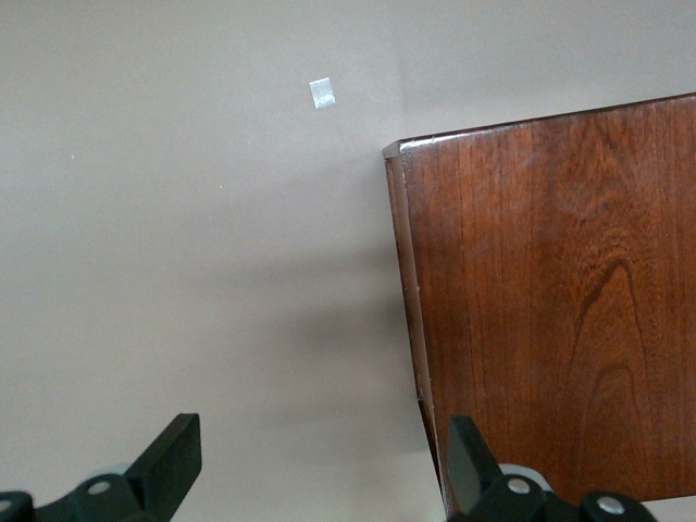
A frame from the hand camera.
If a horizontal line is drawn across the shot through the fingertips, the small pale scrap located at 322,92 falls above it.
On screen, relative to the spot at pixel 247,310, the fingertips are lower.
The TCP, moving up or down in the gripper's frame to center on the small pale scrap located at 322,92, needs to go 235 millimetres up.
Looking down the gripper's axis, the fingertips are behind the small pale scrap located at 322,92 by 349 millimetres.
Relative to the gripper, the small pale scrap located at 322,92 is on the left.
